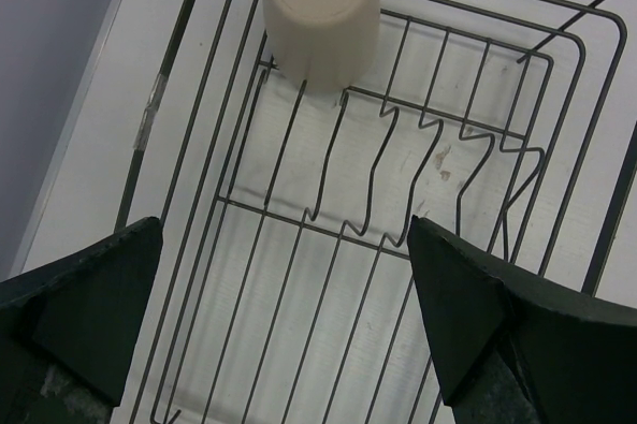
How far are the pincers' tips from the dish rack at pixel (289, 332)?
Something like 21.9 cm.
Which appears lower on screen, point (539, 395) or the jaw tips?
Point (539, 395) is lower in the picture.
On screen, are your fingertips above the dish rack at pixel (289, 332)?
Yes.
